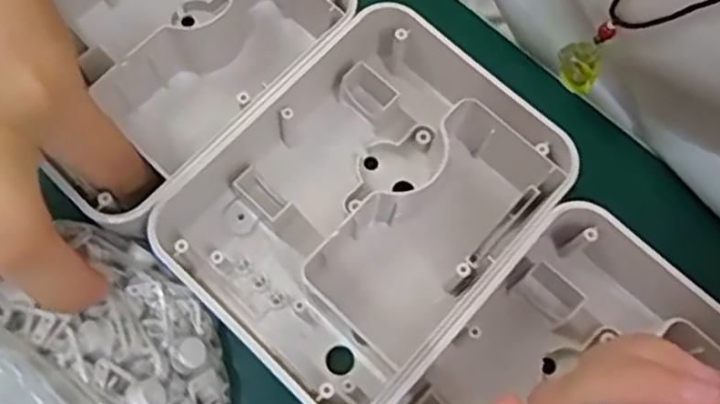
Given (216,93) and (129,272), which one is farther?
(216,93)

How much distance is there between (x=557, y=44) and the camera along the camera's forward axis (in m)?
0.282

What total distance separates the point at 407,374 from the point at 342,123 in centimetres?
10.7

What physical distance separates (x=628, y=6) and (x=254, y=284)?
16.3 centimetres

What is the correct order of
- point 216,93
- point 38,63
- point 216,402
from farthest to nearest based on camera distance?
1. point 216,93
2. point 216,402
3. point 38,63

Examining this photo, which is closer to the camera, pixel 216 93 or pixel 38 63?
pixel 38 63

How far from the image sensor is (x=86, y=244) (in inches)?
9.67

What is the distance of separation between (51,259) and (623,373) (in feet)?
0.479

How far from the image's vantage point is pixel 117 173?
23.8 centimetres

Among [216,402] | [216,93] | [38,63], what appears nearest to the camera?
[38,63]

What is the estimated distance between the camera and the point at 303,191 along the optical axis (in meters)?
0.283

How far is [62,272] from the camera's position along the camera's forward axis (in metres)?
0.194

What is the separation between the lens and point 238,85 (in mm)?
296

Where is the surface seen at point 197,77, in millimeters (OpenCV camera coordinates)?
(-68, -52, 294)

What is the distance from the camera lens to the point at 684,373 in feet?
0.574

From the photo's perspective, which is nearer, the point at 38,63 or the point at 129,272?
the point at 38,63

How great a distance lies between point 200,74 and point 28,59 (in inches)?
3.94

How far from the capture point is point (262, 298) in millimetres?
271

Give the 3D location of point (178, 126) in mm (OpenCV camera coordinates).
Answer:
(-74, -31, 289)

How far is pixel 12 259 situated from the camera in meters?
0.181

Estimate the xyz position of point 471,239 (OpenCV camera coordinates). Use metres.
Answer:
(0.041, 0.014, 0.279)

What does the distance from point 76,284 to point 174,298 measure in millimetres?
49
